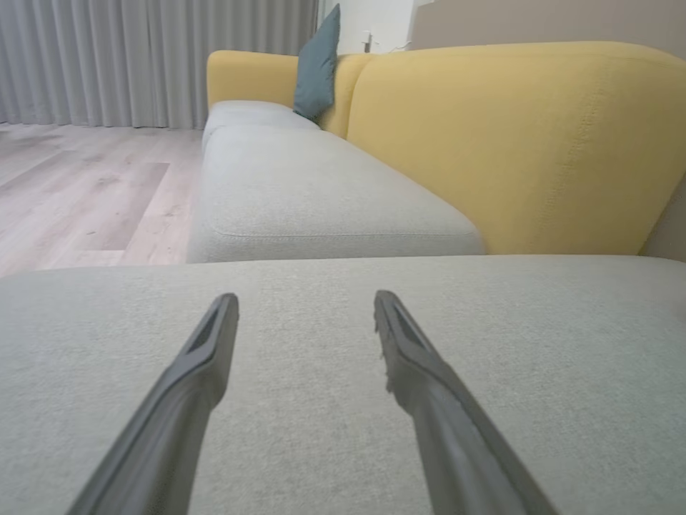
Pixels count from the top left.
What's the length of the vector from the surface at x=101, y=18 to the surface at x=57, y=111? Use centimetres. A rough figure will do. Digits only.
89
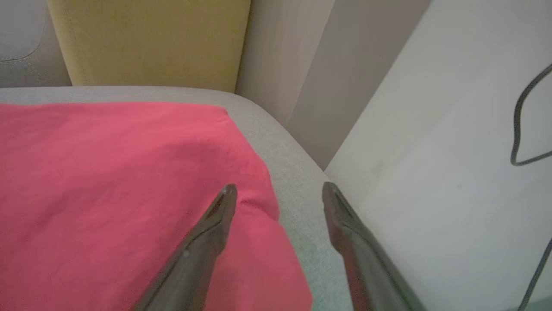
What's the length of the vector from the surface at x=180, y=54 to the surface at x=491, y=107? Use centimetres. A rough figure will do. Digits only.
53
